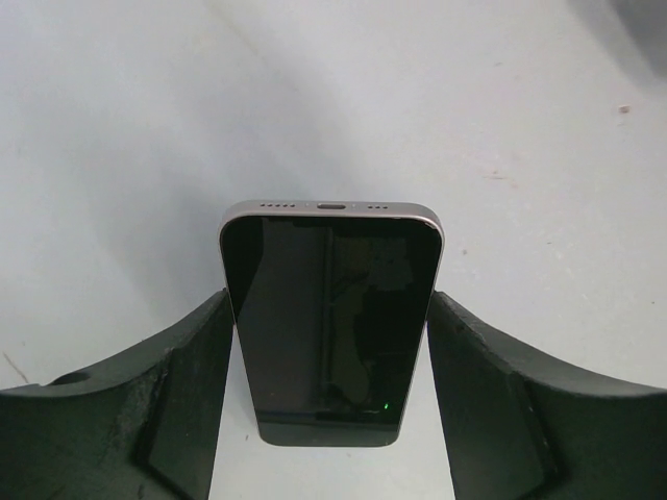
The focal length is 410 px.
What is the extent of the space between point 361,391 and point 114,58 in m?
0.190

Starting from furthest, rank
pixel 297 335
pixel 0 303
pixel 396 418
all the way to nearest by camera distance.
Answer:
1. pixel 0 303
2. pixel 396 418
3. pixel 297 335

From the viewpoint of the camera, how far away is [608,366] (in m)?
0.216

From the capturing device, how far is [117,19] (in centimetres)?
18.9

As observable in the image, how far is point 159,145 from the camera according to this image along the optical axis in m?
0.196

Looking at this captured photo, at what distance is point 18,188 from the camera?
0.648 ft

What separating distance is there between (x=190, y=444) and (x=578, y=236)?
0.200m

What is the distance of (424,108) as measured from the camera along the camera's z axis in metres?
0.197

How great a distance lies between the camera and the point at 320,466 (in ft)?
0.718

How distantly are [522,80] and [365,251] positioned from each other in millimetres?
131

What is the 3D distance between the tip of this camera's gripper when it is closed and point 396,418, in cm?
6.9

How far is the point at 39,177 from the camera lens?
0.646 feet

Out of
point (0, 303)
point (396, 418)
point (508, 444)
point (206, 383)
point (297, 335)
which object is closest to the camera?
point (508, 444)

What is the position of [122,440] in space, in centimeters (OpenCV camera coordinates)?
(-3.8, 3.3, 7.1)

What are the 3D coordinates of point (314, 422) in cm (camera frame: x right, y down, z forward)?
(-1.0, 7.4, 17.7)

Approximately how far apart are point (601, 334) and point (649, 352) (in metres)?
0.029

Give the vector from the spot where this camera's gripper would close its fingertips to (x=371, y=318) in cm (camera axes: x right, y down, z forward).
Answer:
(1.5, 0.6, 0.1)

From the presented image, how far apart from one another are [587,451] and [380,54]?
184 millimetres

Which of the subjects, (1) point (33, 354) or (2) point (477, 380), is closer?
(2) point (477, 380)

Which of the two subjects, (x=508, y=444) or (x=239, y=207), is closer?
(x=508, y=444)

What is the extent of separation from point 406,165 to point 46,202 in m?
0.178

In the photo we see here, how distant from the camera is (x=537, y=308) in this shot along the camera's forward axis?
21.1 centimetres

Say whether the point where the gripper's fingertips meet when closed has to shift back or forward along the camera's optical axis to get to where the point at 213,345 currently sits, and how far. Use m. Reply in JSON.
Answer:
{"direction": "back", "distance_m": 0.029}

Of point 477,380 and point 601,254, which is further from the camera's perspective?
point 601,254

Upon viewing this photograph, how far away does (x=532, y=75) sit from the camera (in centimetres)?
19.6

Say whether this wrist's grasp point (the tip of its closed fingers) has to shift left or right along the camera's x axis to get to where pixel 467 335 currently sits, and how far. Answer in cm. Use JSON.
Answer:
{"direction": "right", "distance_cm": 3.5}

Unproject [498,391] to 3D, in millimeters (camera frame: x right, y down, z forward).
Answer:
(33, 28, 84)
